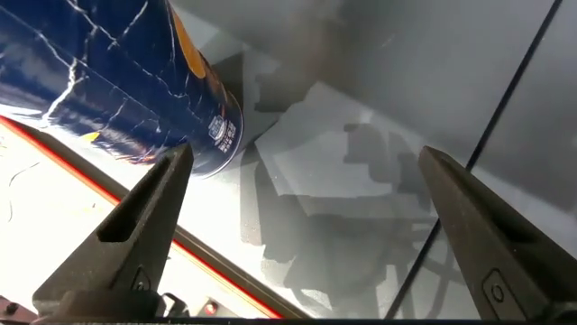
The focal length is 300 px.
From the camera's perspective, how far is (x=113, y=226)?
8.1 cm

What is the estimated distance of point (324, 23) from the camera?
216 millimetres

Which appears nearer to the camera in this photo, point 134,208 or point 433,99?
point 134,208

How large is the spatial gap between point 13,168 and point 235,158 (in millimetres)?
160

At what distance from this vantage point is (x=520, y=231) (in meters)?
0.079

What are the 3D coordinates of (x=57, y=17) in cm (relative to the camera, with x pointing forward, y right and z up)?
(6.2, -4.7, 2.9)

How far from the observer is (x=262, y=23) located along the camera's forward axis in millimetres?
218

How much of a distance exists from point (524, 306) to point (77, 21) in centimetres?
11.8

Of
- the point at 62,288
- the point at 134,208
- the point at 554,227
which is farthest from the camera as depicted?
the point at 554,227

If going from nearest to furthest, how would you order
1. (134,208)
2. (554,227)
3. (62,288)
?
(62,288)
(134,208)
(554,227)

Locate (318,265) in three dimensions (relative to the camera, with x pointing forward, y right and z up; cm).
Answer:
(17.9, 1.9, -6.4)

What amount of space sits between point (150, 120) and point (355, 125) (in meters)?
0.132

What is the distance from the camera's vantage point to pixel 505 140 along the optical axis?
0.191 m

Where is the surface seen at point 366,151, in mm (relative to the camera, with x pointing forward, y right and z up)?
(194, 51, 5)

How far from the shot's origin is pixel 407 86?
0.203 meters

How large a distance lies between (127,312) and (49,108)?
57mm

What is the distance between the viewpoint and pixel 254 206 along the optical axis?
189mm

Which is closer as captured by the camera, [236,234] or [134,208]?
[134,208]

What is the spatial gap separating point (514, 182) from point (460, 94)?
0.065 meters

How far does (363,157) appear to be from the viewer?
19.3 cm

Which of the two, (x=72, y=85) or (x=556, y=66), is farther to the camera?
(x=556, y=66)

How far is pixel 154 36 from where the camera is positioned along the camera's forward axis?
8.3cm

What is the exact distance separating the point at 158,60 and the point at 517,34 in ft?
0.779
